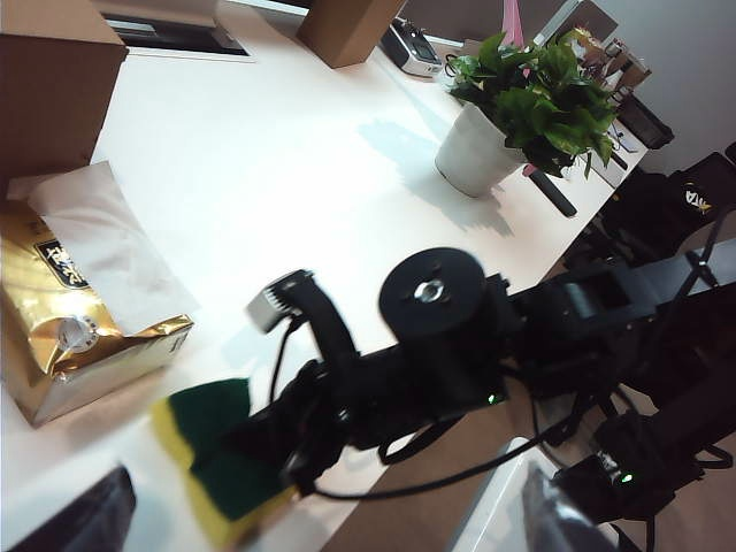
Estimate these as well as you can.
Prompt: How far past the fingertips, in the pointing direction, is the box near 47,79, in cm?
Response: About 25.4 cm.

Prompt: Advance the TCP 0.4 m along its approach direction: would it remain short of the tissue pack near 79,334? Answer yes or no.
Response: no

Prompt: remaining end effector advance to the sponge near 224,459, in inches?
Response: 7.4 in or so.

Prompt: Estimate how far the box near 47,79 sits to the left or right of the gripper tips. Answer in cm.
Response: Around 18.4 cm left.

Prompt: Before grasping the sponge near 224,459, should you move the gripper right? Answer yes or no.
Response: no

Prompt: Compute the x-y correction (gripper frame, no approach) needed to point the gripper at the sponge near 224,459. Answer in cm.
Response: In gripper coordinates, pointing the fingers straight at the sponge near 224,459 calls for a shift of 9.7 cm left and 20.3 cm down.

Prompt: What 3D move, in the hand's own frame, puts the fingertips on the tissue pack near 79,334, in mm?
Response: Shift 167 mm left, 99 mm down and 187 mm forward.

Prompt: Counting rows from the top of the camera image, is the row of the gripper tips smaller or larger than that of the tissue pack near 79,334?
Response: The row number is larger for the gripper tips.

